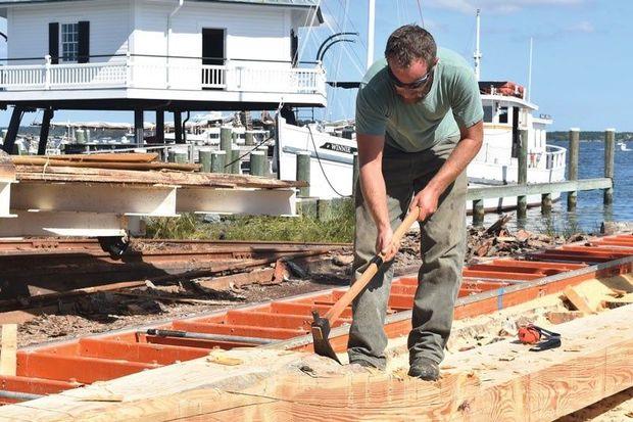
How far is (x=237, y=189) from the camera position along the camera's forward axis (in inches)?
474

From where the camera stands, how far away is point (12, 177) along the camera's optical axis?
372 inches

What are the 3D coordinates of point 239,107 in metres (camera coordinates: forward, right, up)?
(31.16, -2.18, 2.92)

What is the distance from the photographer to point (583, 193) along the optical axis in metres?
51.6

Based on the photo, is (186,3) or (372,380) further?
(186,3)

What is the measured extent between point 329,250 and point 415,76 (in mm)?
10751

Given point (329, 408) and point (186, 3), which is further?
point (186, 3)

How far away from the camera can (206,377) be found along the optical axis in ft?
15.4

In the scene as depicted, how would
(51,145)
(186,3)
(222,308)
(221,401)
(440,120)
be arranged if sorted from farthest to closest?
(51,145), (186,3), (222,308), (440,120), (221,401)

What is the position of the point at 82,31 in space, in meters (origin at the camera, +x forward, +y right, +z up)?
(31.38, -6.68, 5.13)

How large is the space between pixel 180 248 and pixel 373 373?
36.4ft

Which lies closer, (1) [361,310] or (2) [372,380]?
(2) [372,380]

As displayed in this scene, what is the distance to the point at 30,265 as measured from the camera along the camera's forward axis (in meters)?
13.2

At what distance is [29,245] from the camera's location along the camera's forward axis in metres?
15.1

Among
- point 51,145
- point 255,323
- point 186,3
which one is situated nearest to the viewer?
point 255,323

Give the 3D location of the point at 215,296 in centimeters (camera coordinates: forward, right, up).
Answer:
(1252, -114, -98)

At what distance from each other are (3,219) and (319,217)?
1162 cm

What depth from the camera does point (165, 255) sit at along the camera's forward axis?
48.4ft

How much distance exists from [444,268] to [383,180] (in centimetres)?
62

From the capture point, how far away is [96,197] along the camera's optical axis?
11.0 m

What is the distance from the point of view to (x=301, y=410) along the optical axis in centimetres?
456

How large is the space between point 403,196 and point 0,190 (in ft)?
15.1

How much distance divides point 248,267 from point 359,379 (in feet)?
31.3
